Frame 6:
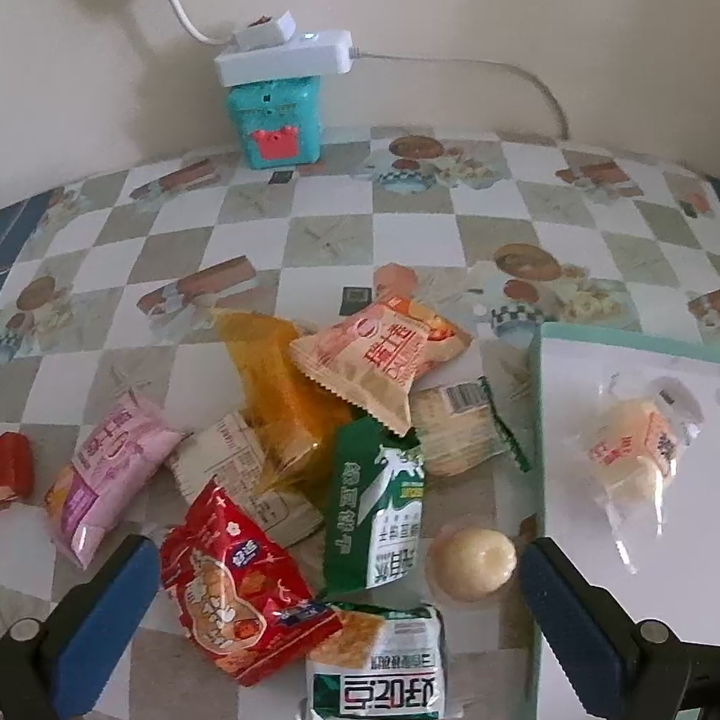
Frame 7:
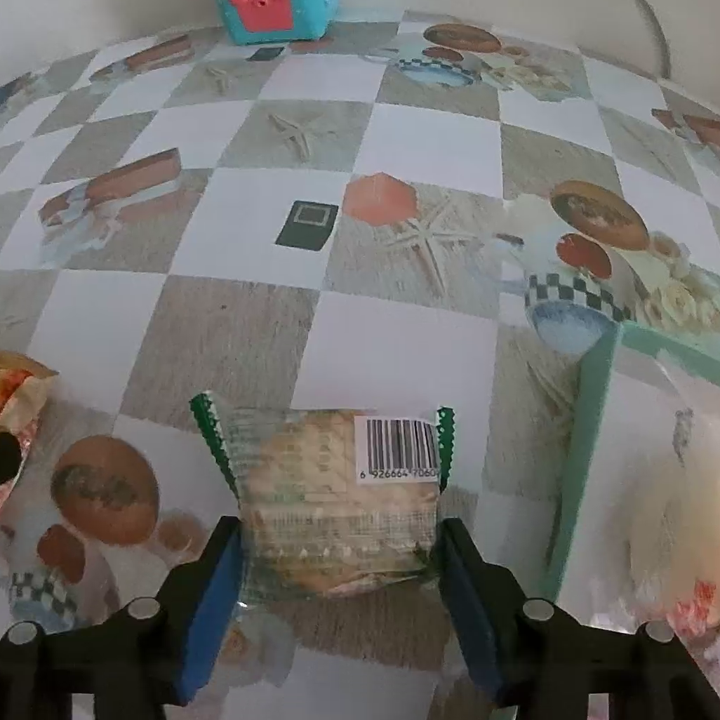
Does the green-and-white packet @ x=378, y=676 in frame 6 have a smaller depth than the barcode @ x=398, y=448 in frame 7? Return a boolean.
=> false
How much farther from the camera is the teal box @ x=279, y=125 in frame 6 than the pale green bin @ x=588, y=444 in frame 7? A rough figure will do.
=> 8 inches
